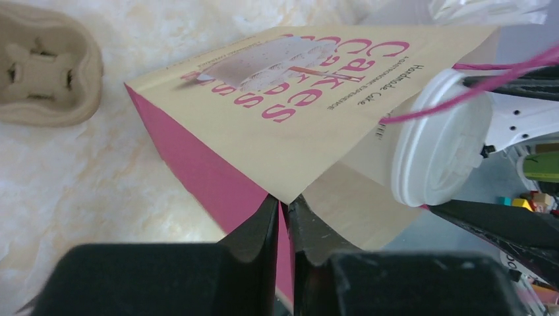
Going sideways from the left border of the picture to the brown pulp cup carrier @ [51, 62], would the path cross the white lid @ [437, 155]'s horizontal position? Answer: no
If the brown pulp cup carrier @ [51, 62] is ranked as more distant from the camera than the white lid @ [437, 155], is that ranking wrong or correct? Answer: correct
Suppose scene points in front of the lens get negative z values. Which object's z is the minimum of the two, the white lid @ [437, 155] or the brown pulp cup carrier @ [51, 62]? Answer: the brown pulp cup carrier
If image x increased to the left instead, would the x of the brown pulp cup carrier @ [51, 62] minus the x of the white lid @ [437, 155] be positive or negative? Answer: positive
